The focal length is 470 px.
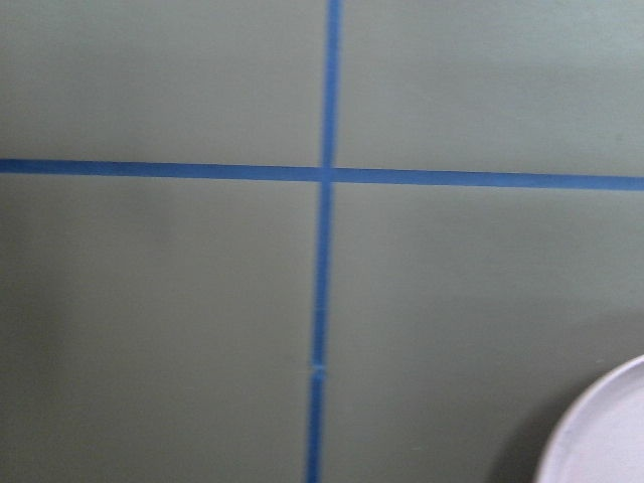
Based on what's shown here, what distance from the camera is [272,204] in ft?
1.065

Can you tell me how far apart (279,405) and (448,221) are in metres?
0.173

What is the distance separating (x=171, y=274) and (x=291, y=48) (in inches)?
6.97

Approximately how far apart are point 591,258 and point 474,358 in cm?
10.9

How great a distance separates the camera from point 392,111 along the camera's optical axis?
0.327 m

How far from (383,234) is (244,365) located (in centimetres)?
13.3

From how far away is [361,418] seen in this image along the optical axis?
32.5cm

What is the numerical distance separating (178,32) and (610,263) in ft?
1.125

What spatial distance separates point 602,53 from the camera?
0.331 m

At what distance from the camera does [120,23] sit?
0.323 meters

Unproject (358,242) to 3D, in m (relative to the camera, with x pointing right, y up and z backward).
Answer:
(0.025, 0.002, -0.326)

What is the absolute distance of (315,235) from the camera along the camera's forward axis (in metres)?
0.325

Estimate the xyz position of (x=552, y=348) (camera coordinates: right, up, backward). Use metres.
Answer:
(0.162, -0.073, -0.329)

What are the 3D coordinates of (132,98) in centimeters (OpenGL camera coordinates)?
(-13.1, 10.1, -32.3)

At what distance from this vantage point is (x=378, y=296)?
32.6 centimetres

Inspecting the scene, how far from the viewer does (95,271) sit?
321mm

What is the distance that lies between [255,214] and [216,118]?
7.2cm

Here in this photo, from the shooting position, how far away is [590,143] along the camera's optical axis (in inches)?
13.02
